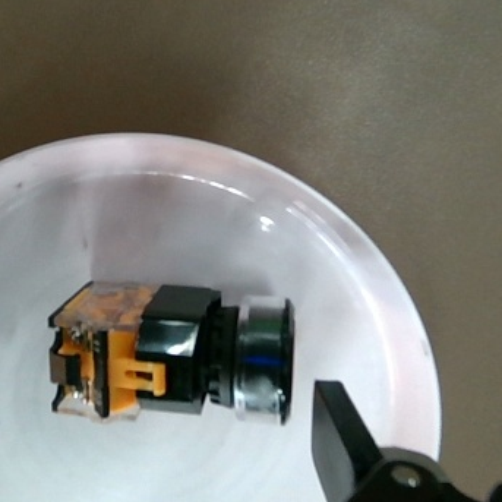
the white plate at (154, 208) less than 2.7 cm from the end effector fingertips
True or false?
false
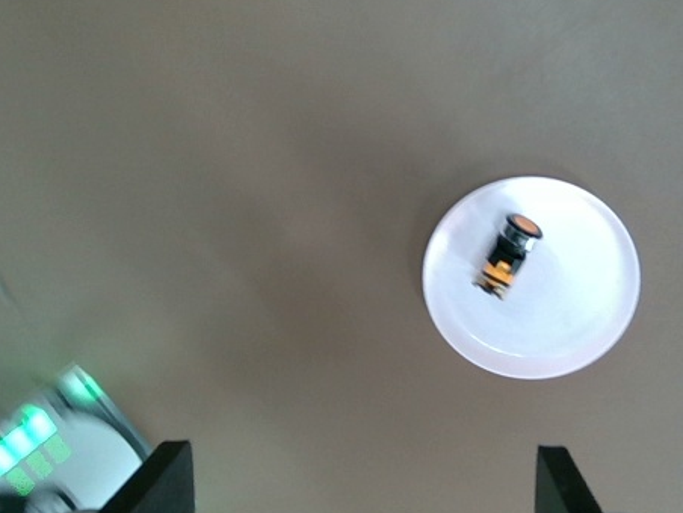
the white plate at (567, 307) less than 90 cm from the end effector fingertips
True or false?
true
